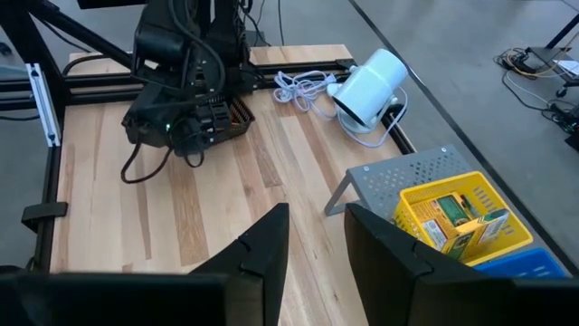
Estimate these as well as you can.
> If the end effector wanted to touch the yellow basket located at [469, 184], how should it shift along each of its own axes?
right: 25.9 centimeters; down: 12.7 centimeters; forward: 30.6 centimeters
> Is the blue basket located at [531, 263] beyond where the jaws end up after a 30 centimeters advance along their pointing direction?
no
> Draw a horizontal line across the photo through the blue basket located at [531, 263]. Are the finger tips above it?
yes
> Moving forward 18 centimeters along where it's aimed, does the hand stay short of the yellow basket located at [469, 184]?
yes
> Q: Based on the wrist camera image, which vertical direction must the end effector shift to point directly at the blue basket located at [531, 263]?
down
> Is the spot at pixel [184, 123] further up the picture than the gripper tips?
yes
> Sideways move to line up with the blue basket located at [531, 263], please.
right: 29.6 centimeters
